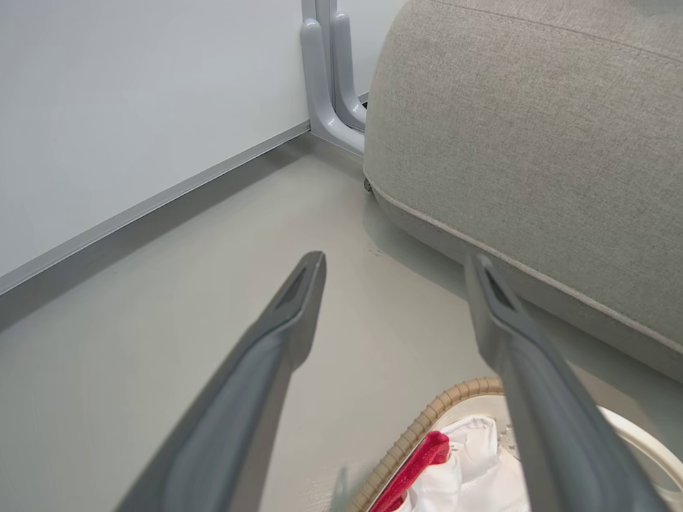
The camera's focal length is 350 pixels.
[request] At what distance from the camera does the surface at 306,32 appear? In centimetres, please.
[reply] ~52.9 cm
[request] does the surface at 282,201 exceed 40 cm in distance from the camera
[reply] yes
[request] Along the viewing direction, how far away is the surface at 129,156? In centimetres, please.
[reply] ~46.2 cm
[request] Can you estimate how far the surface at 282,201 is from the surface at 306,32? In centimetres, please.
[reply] ~24.9 cm
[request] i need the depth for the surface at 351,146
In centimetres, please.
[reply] ~59.5 cm
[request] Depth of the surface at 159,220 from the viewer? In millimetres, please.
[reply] ~522 mm
